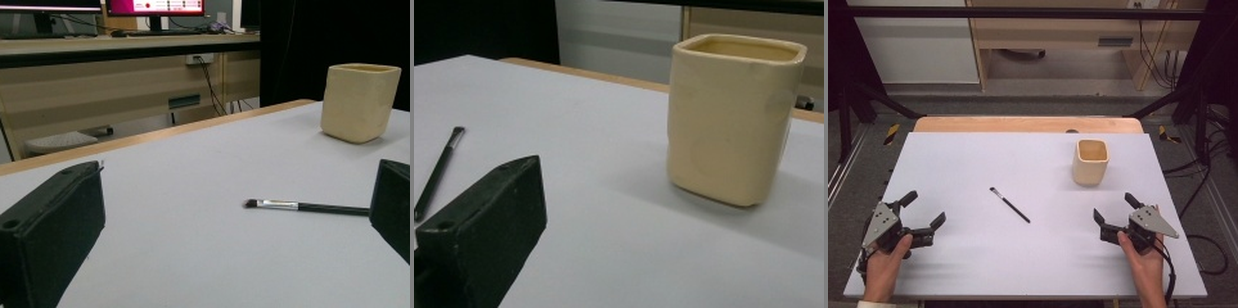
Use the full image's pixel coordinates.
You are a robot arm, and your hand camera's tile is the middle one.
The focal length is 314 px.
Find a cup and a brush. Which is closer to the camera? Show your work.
Cup: at (732, 115), depth ≈ 19.5 cm
Brush: at (436, 172), depth ≈ 25.5 cm
Depths: 19.5 < 25.5
Closer to the camera: cup
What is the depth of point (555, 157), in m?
0.288
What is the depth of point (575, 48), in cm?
176.3
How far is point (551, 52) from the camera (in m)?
1.609
